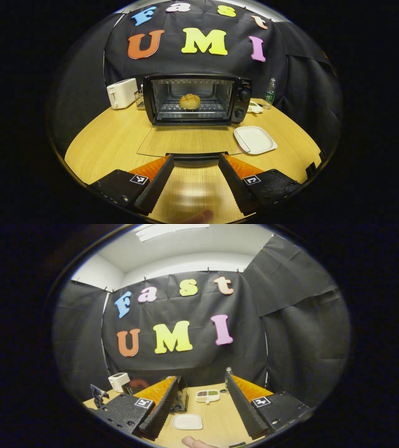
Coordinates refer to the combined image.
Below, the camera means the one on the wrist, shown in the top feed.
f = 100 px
Judge whether the white toaster at (121, 92) lies more than 20 cm away from the camera. Reply YES or NO.
YES
Camera-to-black electric oven at (241, 93) range?
~26.4 cm
Can you tell how far the empty white square plate at (255, 140) is from the camera?
~26.7 cm
depth from camera for the golden bun at (189, 101)
~32.0 cm
Please verify whether the lens is less than 10 cm from pixel (151, 86). Reply YES or NO.
NO
Check the photo: how much farther is pixel (216, 77) than pixel (230, 162)?
~13.8 cm
Could you estimate how far pixel (221, 94) is from the camera?
~37.3 cm
How distant is the black electric oven at (241, 93) from the empty white square plate at (255, 140)?
~17.1 cm
